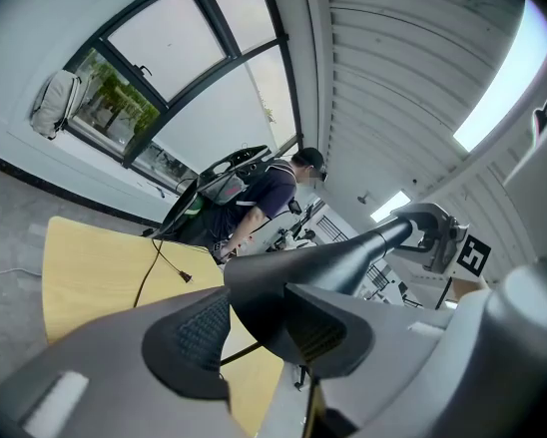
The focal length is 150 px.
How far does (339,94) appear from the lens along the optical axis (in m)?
1.613

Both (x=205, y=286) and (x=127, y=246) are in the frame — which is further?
(x=205, y=286)

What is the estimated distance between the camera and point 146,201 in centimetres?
115.8

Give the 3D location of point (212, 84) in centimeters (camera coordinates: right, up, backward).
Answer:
(-56.2, 131.2, -107.0)

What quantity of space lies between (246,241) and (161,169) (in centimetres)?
224.3

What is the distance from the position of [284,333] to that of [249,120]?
7.054 ft

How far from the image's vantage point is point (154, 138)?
107.2 centimetres

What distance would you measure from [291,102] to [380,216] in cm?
236.7

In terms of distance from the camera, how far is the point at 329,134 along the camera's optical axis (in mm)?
2451

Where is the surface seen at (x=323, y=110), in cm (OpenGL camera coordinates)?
(76.3, 154.9, -184.4)

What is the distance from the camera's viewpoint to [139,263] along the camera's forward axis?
299 millimetres

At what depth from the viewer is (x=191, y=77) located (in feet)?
2.911

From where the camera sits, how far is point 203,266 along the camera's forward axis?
1.831ft

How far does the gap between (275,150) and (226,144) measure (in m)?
1.084

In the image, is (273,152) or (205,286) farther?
(273,152)

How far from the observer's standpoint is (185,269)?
45.2cm

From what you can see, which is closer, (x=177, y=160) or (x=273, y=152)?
(x=177, y=160)
